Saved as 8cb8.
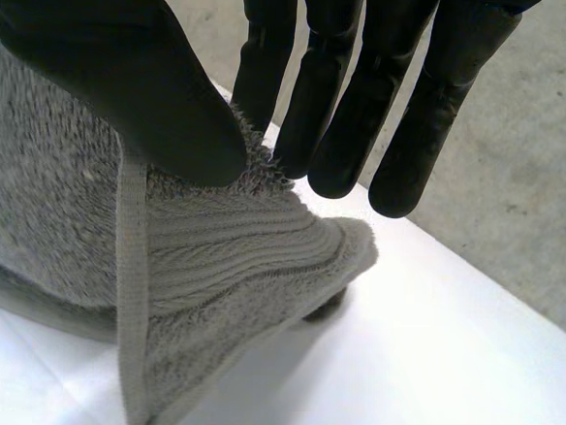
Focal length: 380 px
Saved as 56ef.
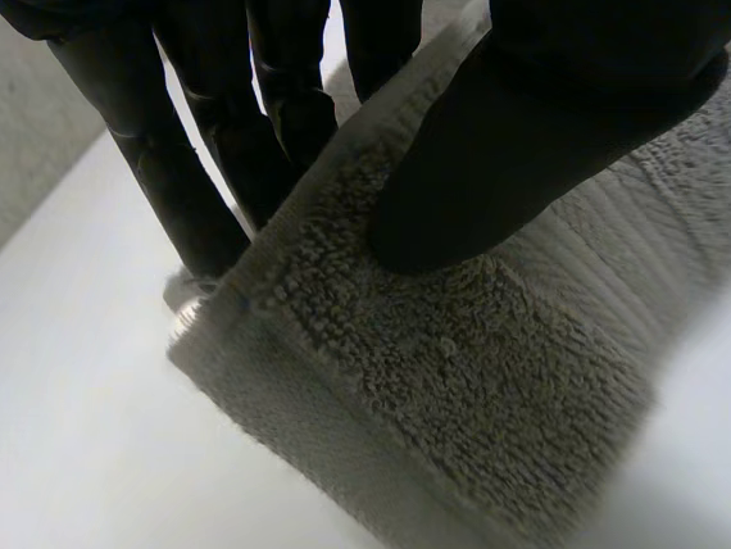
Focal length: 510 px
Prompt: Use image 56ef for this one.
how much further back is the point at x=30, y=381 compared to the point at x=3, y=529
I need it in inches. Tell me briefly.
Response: Around 2.8 inches, I think.

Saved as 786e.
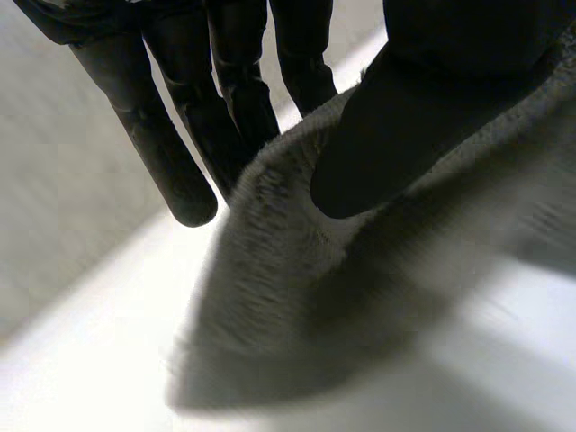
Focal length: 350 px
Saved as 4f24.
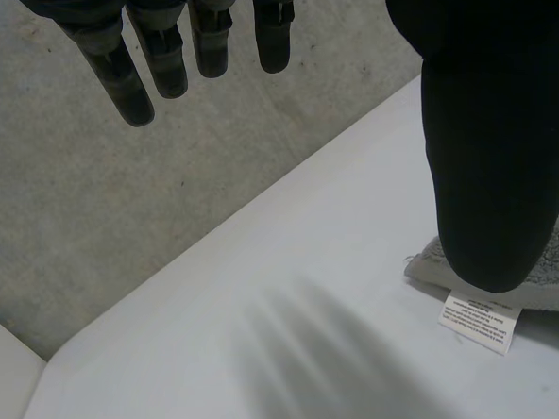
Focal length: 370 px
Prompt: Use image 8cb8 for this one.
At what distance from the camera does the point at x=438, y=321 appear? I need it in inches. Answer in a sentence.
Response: The point at x=438, y=321 sits about 17.7 inches away.

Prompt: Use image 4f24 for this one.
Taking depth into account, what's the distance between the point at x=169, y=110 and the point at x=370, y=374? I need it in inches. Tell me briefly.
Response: About 21.0 inches apart.

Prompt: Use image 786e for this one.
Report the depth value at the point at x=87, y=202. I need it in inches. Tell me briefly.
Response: Around 20.0 inches.

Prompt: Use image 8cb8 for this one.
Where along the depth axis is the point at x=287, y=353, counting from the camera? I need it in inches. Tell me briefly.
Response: Depth: 13.2 inches.

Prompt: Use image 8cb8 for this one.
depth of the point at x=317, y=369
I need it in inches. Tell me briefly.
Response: Maybe 13.2 inches.

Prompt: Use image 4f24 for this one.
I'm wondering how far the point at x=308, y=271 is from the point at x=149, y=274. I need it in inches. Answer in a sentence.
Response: My estimate is 15.2 inches.

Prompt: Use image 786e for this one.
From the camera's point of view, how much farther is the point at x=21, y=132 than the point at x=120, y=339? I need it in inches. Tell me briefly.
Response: 6.6 inches.

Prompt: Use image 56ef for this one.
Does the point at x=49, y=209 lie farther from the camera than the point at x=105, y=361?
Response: yes

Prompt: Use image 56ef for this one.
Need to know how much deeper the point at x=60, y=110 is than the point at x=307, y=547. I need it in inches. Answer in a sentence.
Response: It's 15.4 inches deeper.

